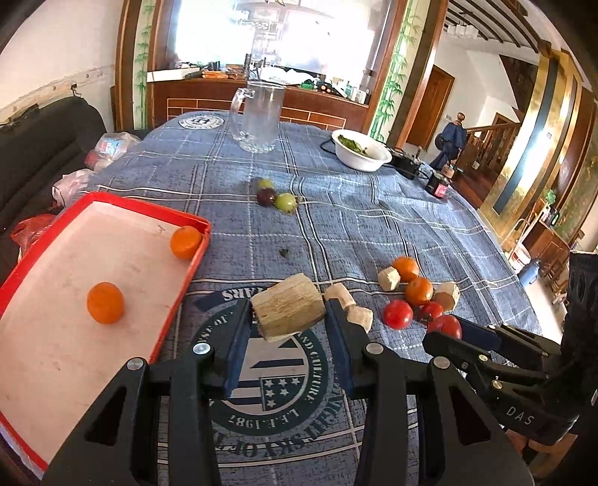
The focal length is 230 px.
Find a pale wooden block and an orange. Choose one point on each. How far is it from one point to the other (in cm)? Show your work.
Pale wooden block: pixel (291, 306), depth ≈ 11.0 cm
Orange: pixel (104, 297), depth ≈ 14.2 cm
Offset in the image plane ≈ 15.3 cm
Depth offset = 14.2 - 11.0 = 3.2 cm
Straight-line distance = sqrt(offset in the image plane^2 + depth offset^2) = sqrt(15.3^2 + 3.2^2) = 15.6 cm
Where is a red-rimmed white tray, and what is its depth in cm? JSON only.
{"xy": [121, 238], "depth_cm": 22.0}
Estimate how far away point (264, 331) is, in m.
0.107
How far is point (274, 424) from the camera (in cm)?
13.7
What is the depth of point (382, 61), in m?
0.840
